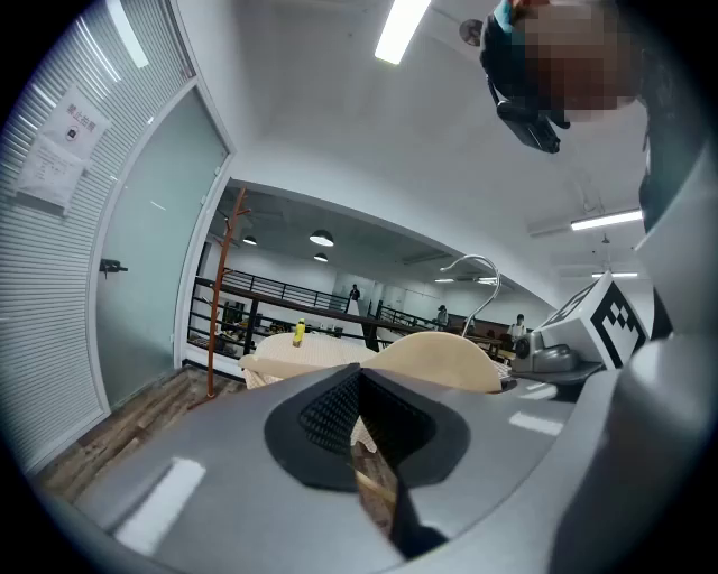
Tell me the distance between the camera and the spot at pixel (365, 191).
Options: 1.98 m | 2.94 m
1.98 m
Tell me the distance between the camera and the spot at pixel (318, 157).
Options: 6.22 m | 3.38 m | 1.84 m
1.84 m
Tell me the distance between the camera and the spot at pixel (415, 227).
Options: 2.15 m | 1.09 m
2.15 m
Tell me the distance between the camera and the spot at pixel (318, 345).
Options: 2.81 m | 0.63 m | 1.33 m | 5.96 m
1.33 m
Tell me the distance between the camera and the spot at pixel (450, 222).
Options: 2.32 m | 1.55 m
2.32 m
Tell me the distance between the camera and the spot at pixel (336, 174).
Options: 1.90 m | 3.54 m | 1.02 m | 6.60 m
1.90 m
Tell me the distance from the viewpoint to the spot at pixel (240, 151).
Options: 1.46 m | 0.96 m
1.46 m
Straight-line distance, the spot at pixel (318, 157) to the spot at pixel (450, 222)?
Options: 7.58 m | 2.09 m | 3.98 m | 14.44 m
2.09 m
